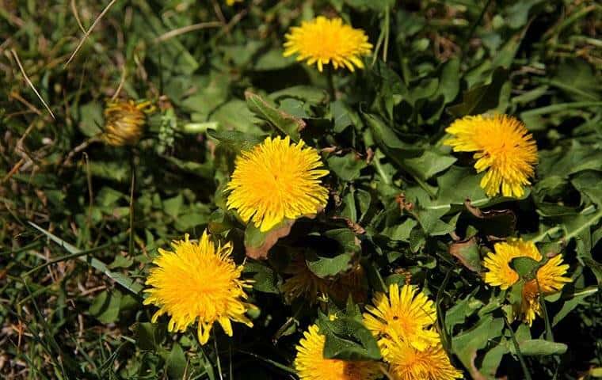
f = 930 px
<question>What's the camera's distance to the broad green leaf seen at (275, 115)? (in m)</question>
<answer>The broad green leaf seen at (275, 115) sits about 0.384 m away.</answer>
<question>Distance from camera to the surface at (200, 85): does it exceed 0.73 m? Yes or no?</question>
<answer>no</answer>
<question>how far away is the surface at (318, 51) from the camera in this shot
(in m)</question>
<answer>Around 0.420 m.</answer>
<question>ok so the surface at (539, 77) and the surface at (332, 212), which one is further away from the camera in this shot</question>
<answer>It would be the surface at (539, 77).</answer>
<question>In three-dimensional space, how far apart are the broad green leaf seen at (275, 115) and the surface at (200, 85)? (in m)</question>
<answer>It comes to 0.092 m.</answer>
